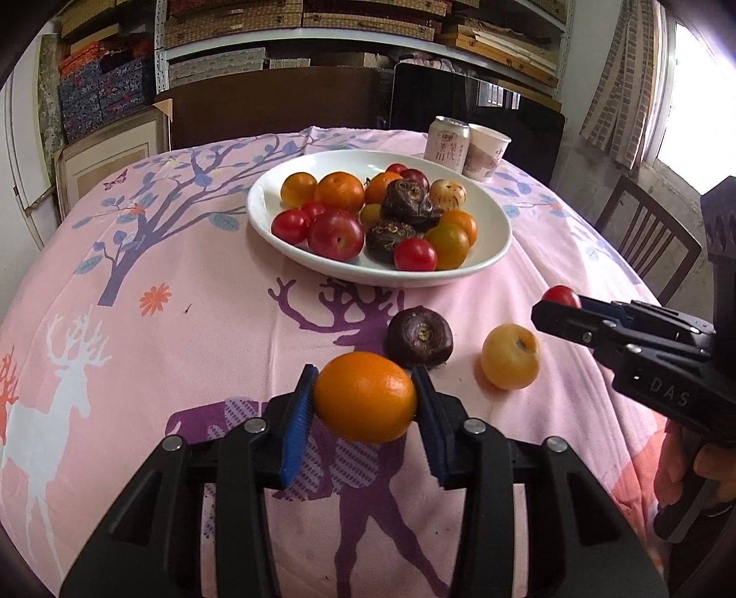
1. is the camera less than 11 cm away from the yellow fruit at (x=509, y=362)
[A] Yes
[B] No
B
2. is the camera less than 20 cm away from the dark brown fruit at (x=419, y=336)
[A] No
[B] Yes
B
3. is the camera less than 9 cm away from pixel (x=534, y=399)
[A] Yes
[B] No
B
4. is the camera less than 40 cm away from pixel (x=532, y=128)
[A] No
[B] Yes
A
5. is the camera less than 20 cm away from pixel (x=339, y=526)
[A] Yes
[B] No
A
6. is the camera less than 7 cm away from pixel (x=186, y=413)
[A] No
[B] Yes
A
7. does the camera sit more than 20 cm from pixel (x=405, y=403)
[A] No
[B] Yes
A
